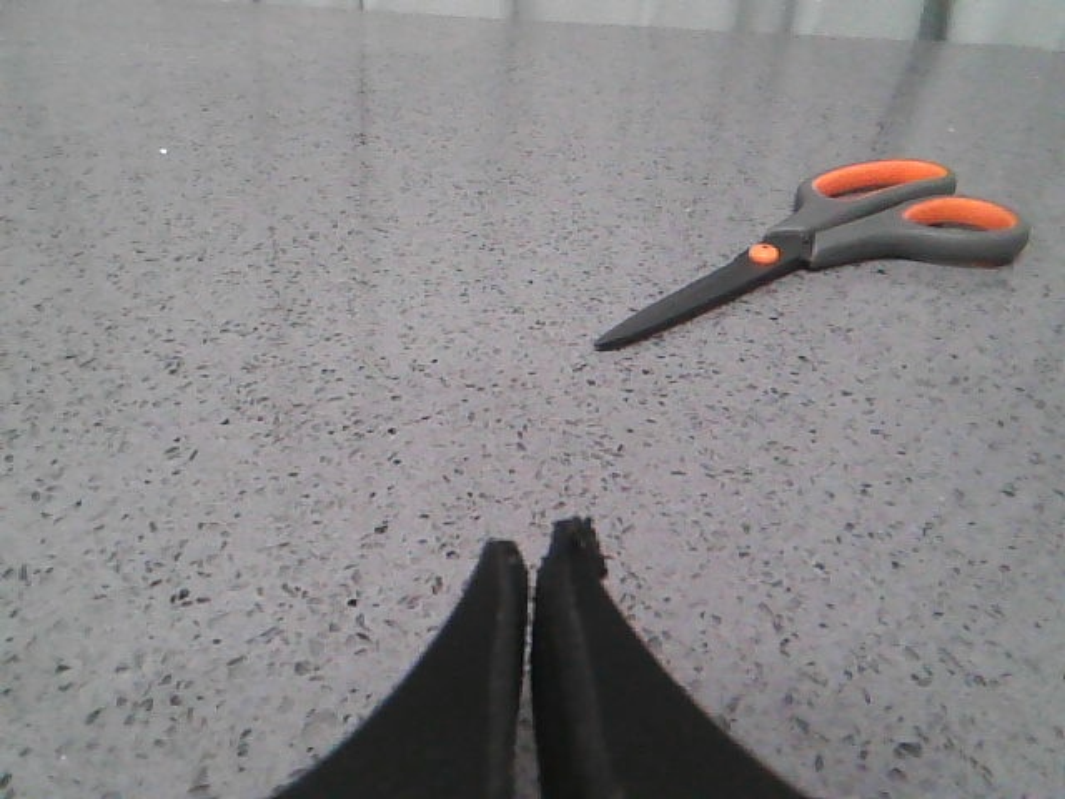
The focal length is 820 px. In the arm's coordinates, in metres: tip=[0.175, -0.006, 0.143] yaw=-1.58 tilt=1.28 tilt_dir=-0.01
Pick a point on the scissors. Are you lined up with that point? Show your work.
Scissors: pixel (832, 233)
Spot straight below the gripper: (516, 747)
Gap right in the picture ≈ 0.112 m
Gap up in the picture ≈ 0.194 m
Picture right, in the arm's axes = (cos(yaw), sin(yaw)) = (cos(-1.58), sin(-1.58)) = (-0.009, -1.000)
Picture up, in the arm's axes = (-sin(yaw), cos(yaw)) = (1.000, -0.009)
Move = gap right × picture right + gap up × picture up = 0.112 × (-0.009, -1.000) + 0.194 × (1.000, -0.009) = (0.193, -0.114) m
Goal = tip + move = (0.175, -0.006) + (0.193, -0.114) = (0.368, -0.120) m
Length of the move = √(0.193² + (-0.114)²) = 0.224 m
Lined up (within 0.02 m)? 0.224 ≥ 0.02, so no
